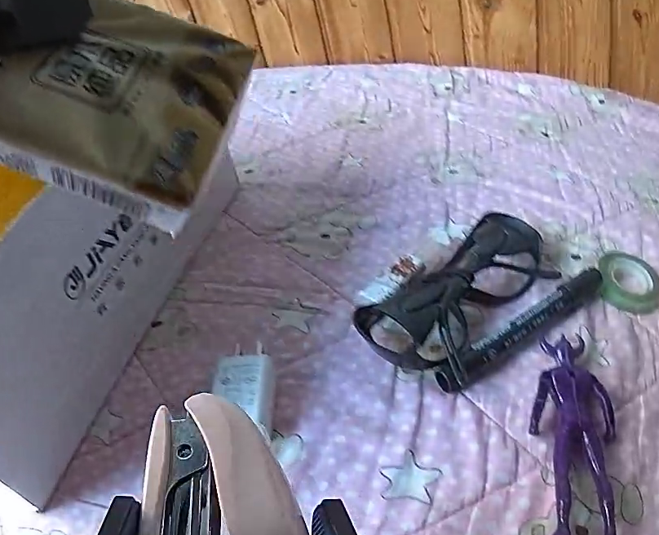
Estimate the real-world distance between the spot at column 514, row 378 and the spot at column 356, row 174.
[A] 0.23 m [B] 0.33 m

A

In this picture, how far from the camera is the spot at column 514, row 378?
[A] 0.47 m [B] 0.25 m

B

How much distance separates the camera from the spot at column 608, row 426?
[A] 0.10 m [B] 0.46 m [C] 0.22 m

C

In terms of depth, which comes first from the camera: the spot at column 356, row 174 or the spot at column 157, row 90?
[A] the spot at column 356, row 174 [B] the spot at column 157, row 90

B

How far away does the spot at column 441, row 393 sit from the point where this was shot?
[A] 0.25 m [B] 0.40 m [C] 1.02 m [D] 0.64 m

A

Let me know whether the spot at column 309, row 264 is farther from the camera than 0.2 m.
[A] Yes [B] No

A

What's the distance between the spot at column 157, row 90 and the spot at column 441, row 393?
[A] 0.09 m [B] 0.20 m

B

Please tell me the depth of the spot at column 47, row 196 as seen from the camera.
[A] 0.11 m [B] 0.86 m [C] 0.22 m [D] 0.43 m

C

